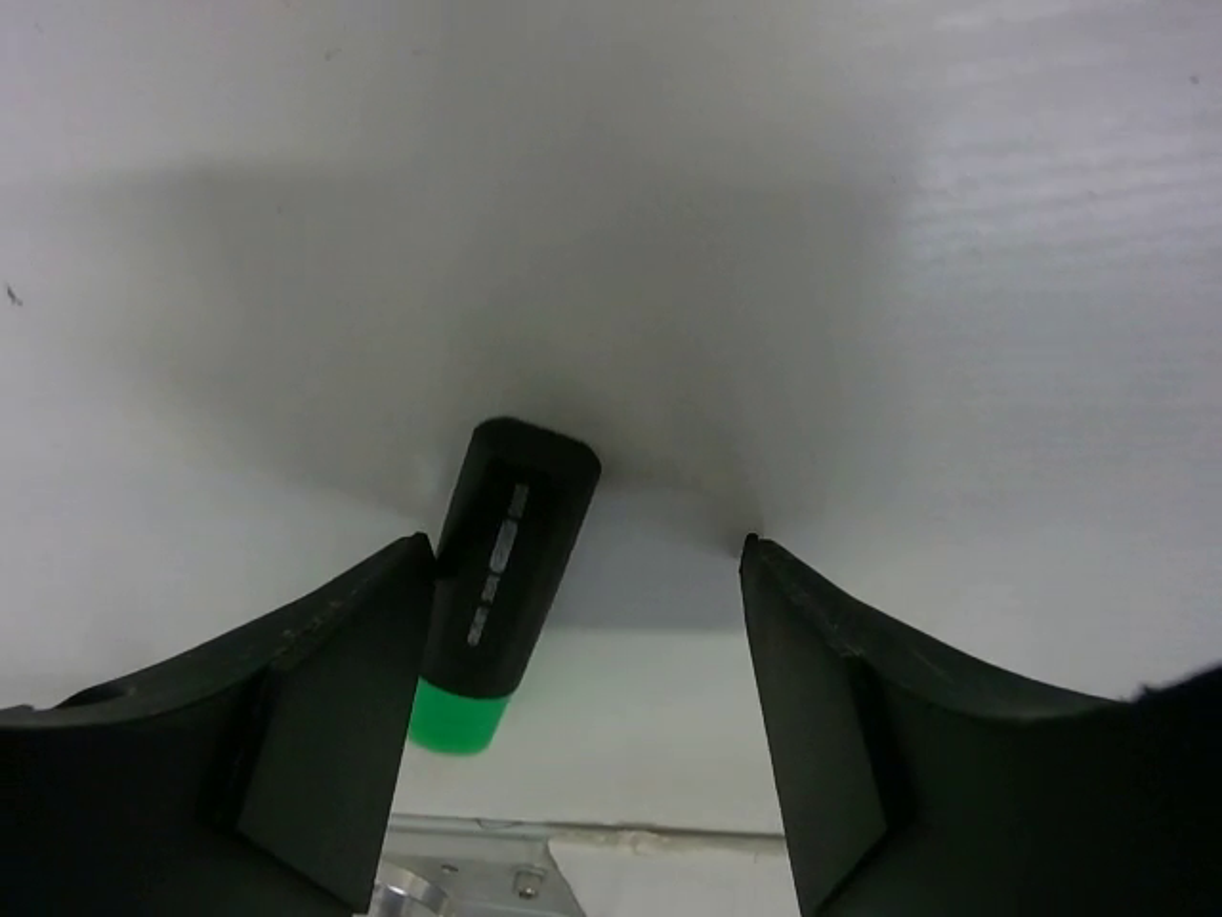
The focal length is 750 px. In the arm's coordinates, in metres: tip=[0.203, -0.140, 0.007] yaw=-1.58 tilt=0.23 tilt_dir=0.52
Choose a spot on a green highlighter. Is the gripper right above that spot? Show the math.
Green highlighter: pixel (501, 574)
Going straight down, the gripper lands at: (588, 531)
Offset right in the image ≈ -0.015 m
Offset up in the image ≈ -0.001 m
Image right, in the arm's axes = (cos(yaw), sin(yaw)) = (cos(-1.58), sin(-1.58)) = (-0.009, -1.000)
Image up, in the arm's axes = (-sin(yaw), cos(yaw)) = (1.000, -0.009)
Move = offset right * image right + offset up * image up = -0.015 * (-0.009, -1.000) + (-0.001) * (1.000, -0.009) = (-0.001, 0.015) m
Goal = tip + move = (0.203, -0.140) + (-0.001, 0.015) = (0.202, -0.125) m
Distance to move = sqrt((-0.001)^2 + 0.015^2) = 0.015 m
Lined up (within 0.02 m)? 0.015 < 0.02, so yes
